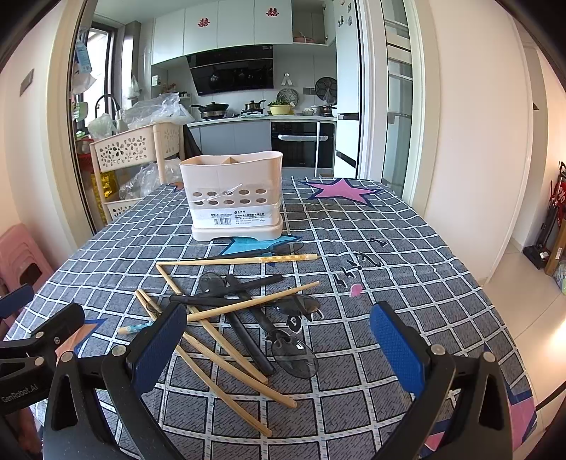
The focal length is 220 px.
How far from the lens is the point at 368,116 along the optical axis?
21.33 inches

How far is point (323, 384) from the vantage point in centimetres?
15.0

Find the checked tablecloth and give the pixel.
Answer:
(389, 247)

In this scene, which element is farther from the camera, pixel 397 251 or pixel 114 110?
pixel 114 110

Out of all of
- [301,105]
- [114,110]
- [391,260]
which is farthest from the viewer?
[301,105]

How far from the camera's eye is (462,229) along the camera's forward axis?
0.46 m

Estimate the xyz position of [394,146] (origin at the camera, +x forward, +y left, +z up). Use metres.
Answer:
(0.646, -0.425, 0.345)

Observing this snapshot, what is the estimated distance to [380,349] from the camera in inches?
6.81

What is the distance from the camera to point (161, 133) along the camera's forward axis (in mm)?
653

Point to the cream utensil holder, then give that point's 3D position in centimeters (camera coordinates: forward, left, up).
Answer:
[236, 201], at (31.5, 6.0, 5.9)

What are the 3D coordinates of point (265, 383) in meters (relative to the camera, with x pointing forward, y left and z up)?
(0.151, 0.009, -0.115)

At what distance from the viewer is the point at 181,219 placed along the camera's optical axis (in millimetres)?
426

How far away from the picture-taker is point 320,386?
0.488 feet

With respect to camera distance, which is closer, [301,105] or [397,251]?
[397,251]

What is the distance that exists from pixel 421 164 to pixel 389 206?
260mm

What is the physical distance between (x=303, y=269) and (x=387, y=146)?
0.64 meters

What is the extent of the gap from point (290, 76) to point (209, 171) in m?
2.41

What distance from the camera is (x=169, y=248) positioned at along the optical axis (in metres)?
0.33

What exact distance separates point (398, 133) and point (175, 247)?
77.9 cm
